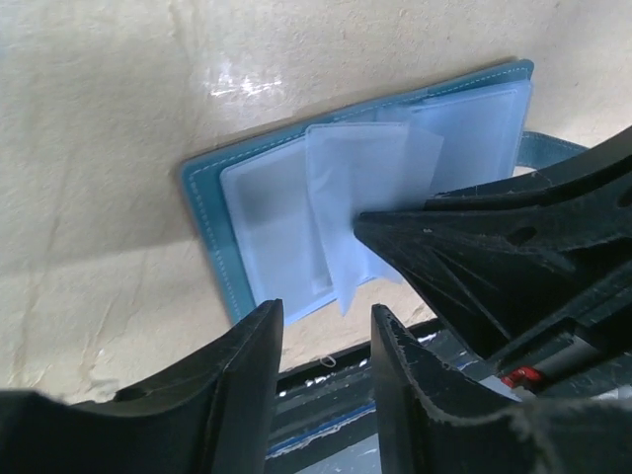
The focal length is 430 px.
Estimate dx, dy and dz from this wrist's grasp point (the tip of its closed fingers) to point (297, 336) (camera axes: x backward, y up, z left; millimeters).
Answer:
(-86, -29, 13)

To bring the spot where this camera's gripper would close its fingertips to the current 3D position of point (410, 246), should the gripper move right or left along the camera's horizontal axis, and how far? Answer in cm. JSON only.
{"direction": "right", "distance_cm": 3.5}

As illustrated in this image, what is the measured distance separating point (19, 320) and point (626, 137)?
8.12 inches

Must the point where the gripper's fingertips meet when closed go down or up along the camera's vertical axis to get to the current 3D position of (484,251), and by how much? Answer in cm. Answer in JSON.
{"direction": "up", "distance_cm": 2.1}

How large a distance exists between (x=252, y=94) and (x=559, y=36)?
0.497ft

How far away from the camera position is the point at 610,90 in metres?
0.236

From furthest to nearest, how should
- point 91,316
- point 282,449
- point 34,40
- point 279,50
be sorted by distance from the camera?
point 282,449 > point 91,316 > point 279,50 > point 34,40

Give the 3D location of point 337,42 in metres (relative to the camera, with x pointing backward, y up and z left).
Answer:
(-0.143, 0.065, -0.007)

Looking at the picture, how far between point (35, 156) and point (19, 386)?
9.6 centimetres

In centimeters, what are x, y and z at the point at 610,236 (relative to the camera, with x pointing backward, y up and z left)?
(-10.1, 0.0, -7.5)

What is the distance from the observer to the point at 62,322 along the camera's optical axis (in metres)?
0.158

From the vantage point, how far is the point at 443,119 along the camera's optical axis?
6.80 inches

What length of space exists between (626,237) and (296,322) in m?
0.160

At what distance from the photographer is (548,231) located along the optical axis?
120 millimetres

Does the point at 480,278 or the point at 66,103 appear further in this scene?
the point at 480,278

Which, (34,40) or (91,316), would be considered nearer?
(34,40)

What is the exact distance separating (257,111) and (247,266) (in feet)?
0.214

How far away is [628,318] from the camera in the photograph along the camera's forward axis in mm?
117

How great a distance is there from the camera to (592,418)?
0.030 meters

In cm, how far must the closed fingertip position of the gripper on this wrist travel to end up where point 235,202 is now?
5.1

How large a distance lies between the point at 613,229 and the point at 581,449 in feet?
0.301

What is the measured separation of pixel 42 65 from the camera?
0.364 feet

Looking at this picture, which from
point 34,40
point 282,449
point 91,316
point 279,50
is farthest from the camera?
point 282,449

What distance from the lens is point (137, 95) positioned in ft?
0.409

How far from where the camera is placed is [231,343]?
10.3 cm

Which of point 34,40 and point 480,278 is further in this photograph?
point 480,278

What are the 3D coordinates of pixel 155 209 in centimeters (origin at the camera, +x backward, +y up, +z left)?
(-14.9, 0.9, 5.4)
